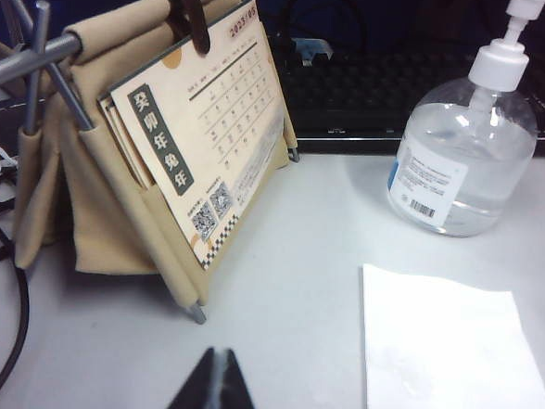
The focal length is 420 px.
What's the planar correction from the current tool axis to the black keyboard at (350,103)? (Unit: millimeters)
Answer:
91 mm right, 44 mm down
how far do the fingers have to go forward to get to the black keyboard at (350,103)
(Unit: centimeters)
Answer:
32.3 cm
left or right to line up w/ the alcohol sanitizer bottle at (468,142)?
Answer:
right
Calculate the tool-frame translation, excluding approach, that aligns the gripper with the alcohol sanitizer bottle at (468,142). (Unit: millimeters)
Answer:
146 mm right, 32 mm down
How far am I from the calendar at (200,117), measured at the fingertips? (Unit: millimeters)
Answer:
179 mm
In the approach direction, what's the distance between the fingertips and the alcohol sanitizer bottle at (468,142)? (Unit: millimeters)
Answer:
199 mm
